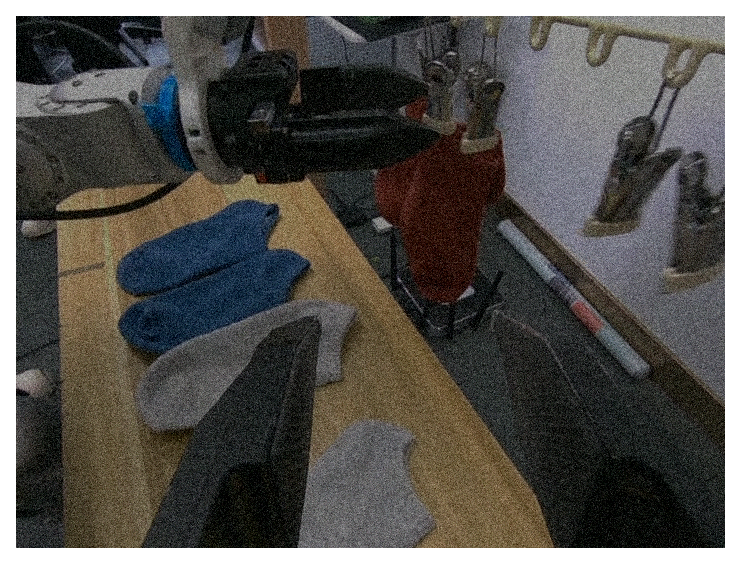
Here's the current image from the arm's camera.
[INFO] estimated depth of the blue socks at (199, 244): 475 mm
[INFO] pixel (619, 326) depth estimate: 1158 mm
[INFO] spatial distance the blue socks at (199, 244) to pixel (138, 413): 196 mm
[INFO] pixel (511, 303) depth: 1289 mm
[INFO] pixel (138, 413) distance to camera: 342 mm
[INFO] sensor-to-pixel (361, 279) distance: 430 mm
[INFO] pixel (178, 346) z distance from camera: 359 mm
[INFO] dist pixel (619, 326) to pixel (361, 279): 1002 mm
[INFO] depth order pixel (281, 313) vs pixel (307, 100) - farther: Pixel (281, 313)
